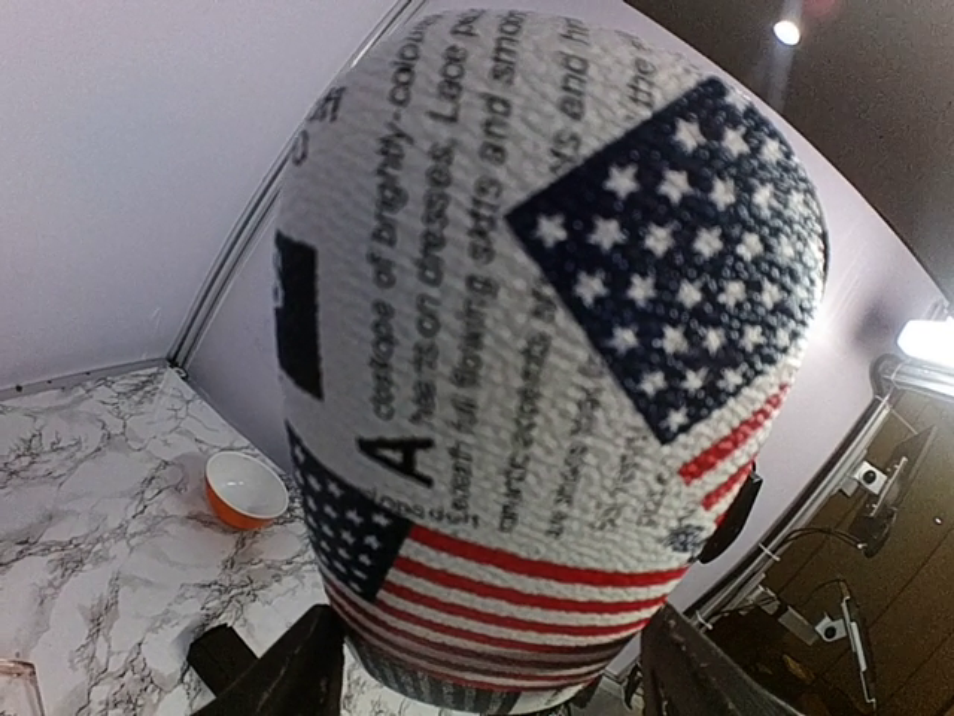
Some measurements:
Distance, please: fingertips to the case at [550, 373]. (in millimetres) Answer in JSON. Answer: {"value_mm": 62}
